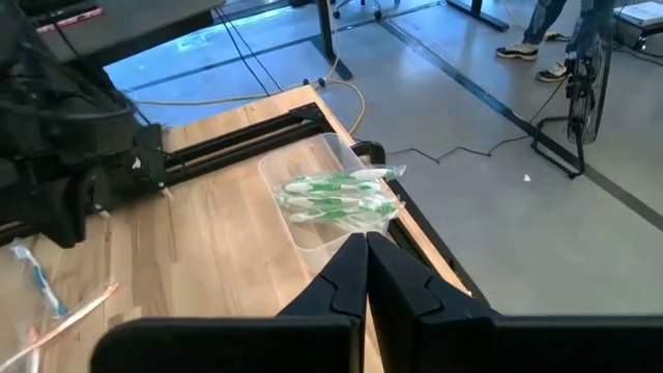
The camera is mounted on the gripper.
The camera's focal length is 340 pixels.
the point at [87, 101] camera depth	1.1ft.
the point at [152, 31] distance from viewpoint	2.7ft.
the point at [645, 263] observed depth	4.2ft.
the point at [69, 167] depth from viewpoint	1.0ft.
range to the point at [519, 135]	6.1ft.
